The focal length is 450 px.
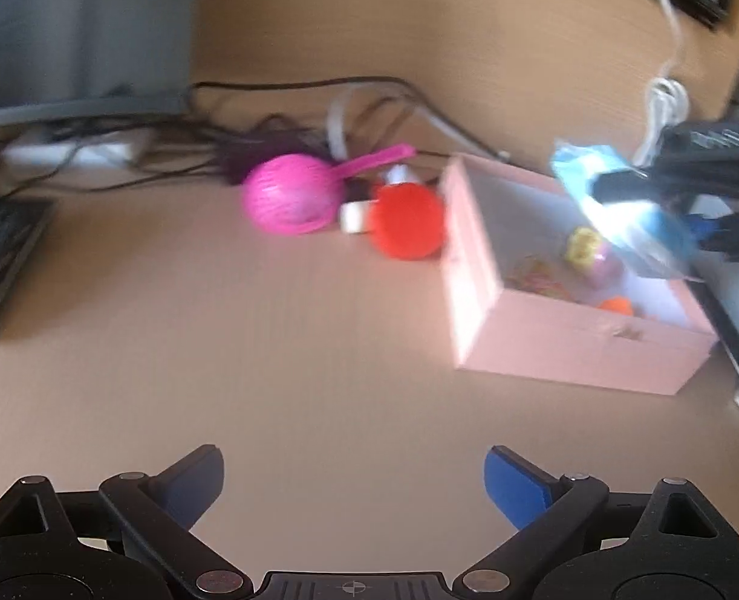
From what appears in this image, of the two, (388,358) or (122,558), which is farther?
(388,358)

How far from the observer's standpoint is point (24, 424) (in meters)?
0.188

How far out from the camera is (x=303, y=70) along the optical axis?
421mm

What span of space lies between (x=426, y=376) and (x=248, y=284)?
0.134m

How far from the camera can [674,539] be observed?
0.200ft

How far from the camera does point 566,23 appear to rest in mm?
381

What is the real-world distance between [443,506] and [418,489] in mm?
16

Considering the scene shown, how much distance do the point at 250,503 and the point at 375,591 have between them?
0.156 metres

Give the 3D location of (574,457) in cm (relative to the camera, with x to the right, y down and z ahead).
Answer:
(12.5, 9.3, 24.4)

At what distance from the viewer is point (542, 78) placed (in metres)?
0.425

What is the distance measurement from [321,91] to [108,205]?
23.9 cm

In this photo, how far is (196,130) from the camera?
1.424ft

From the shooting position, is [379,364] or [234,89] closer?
[379,364]

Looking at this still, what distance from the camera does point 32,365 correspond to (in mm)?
216

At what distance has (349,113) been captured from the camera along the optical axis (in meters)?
0.455

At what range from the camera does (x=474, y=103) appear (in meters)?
0.448

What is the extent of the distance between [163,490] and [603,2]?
543 millimetres

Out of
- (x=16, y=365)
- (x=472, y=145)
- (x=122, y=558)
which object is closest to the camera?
(x=122, y=558)

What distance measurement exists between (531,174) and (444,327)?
19.2 cm

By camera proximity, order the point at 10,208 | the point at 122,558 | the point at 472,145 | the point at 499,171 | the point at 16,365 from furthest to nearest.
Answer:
the point at 472,145 > the point at 499,171 > the point at 10,208 > the point at 16,365 > the point at 122,558

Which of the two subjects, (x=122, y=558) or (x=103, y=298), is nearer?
(x=122, y=558)

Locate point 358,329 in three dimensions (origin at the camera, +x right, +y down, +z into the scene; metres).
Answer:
(-0.007, 0.019, 0.291)

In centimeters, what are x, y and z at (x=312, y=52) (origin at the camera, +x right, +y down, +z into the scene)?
(-5.5, -25.2, 40.8)
